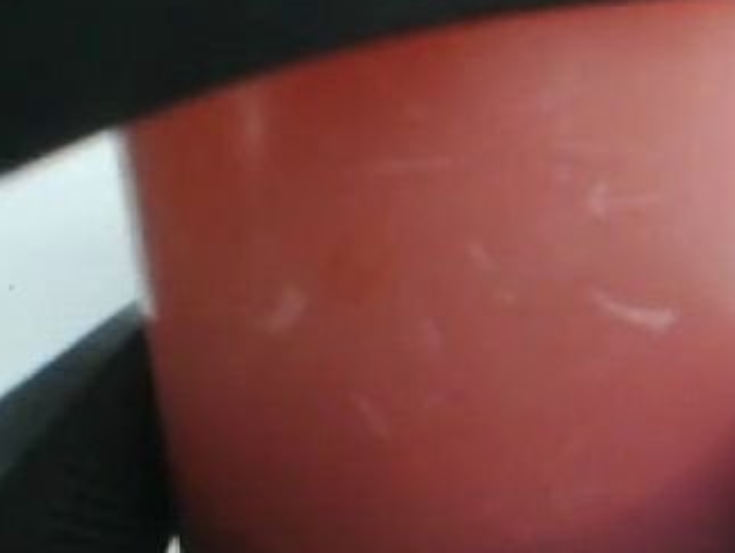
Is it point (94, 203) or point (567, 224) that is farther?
point (94, 203)

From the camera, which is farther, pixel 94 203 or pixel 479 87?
pixel 94 203

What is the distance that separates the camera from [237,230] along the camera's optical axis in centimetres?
8.2

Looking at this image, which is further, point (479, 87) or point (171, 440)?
point (171, 440)

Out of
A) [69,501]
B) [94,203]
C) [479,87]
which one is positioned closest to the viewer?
[479,87]

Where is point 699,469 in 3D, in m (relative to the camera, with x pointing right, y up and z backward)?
(0.027, -0.016, -0.092)

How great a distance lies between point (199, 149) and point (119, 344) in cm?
3.4

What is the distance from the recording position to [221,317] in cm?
8.6

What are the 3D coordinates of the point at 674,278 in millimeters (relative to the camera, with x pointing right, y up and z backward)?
(23, 0, -84)

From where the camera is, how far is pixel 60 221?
1.384ft

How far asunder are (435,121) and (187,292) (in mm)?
26

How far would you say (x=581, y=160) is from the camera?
0.252ft

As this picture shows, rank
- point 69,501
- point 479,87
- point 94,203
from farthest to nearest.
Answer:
point 94,203 → point 69,501 → point 479,87

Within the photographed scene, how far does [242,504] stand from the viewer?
9.3 centimetres

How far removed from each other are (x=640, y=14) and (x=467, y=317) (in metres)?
0.024

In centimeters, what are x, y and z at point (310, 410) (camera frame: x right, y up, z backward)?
(-0.4, -1.0, -8.5)

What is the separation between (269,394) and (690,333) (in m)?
0.032

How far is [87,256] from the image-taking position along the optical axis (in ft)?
1.342

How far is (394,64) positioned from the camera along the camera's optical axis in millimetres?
73

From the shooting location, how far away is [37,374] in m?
0.104

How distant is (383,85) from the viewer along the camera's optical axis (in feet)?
0.240
